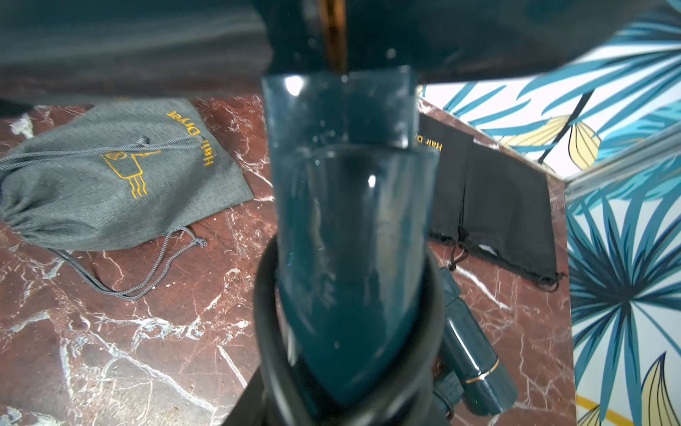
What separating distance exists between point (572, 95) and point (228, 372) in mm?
731

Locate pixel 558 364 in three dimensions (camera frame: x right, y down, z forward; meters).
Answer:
(0.361, 0.233, 0.384)

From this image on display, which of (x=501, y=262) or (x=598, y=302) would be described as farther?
(x=598, y=302)

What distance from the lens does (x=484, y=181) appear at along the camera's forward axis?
47.4 cm

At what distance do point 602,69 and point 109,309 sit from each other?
32.47 inches

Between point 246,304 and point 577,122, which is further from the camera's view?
point 577,122

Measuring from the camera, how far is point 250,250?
13.22 inches

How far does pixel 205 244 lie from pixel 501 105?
0.64 metres

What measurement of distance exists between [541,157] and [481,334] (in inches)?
19.48

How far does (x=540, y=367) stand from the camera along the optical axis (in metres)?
0.38

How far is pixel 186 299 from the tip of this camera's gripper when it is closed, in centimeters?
27.8

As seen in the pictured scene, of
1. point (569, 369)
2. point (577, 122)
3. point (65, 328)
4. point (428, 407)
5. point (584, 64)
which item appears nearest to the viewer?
point (428, 407)

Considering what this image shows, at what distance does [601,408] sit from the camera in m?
0.39

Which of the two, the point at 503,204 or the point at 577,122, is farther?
the point at 577,122

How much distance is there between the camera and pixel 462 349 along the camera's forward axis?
29.7 cm

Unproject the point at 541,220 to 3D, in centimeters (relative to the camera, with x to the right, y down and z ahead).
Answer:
(40.3, 2.1, 46.4)

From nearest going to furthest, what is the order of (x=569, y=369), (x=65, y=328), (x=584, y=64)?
(x=65, y=328)
(x=569, y=369)
(x=584, y=64)

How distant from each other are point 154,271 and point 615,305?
29.28 inches

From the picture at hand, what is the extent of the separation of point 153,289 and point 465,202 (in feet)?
1.64

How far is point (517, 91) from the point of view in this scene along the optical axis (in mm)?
497

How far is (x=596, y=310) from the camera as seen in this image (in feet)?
1.47

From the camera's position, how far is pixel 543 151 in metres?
0.57

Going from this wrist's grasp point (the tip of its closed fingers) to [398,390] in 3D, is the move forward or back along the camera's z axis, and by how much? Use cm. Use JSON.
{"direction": "back", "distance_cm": 4.0}

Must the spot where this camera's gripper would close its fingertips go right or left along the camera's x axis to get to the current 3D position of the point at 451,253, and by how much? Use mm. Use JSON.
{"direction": "right", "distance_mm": 201}

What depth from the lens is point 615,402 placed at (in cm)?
37.6

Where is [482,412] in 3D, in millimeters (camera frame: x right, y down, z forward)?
(177, 226, 285)

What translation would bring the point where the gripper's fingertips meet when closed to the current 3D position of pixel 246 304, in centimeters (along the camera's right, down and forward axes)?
(-11.5, 6.4, 21.5)
